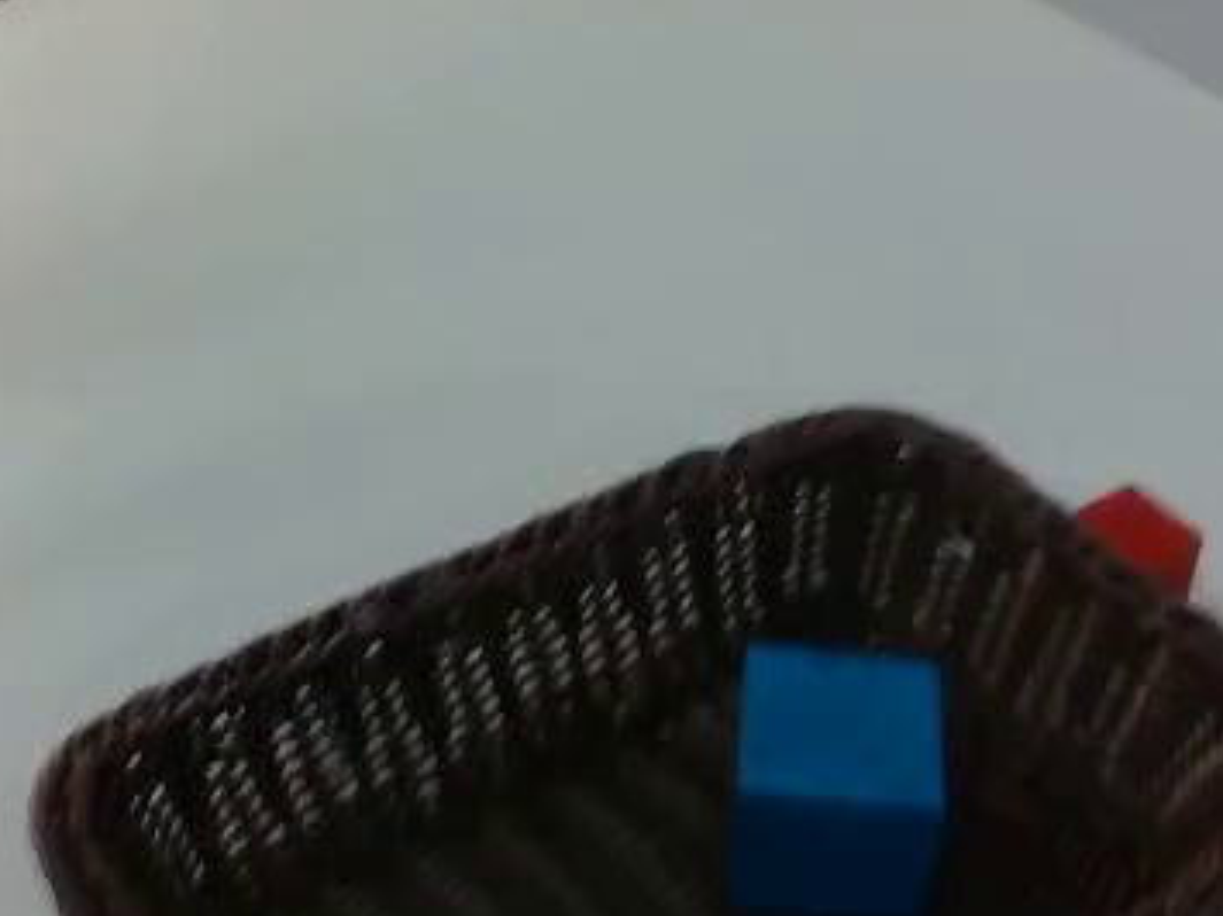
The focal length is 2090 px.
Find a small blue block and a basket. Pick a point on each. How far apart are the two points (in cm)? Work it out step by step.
Small blue block: at (842, 728), depth ~ 52.1 cm
Basket: at (435, 804), depth ~ 57.4 cm
Gap across the image ~ 10.3 cm
Depth gap = 57.4 - 52.1 = 5.3 cm
Total distance = sqrt(gap across the image**2 + depth gap**2) = sqrt(10.3**2 + 5.3**2) = 11.6 cm
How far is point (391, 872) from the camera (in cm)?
56.0
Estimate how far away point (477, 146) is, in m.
0.85
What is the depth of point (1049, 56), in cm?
89.6
